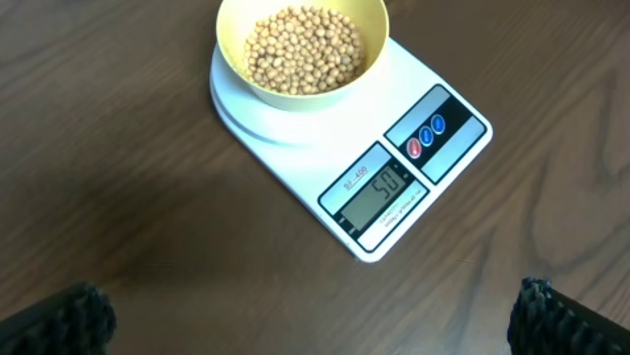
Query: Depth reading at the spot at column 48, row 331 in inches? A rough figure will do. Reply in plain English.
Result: The camera's distance to the spot at column 48, row 331 comes out to 3 inches.
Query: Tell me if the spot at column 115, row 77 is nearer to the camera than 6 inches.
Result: no
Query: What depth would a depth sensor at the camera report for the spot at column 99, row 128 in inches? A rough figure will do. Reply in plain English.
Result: Relative to the camera, the spot at column 99, row 128 sits at a depth of 14 inches.
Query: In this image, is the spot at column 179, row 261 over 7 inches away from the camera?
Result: yes
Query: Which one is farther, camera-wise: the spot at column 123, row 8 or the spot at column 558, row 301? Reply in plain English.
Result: Of the spot at column 123, row 8 and the spot at column 558, row 301, the one sitting further away is the spot at column 123, row 8.
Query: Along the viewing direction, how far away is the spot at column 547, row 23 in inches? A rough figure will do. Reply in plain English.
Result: Relative to the camera, the spot at column 547, row 23 sits at a depth of 15 inches.
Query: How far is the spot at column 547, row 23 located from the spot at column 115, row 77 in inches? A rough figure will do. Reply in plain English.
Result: Taking depth into account, the spot at column 547, row 23 and the spot at column 115, row 77 are 16 inches apart.
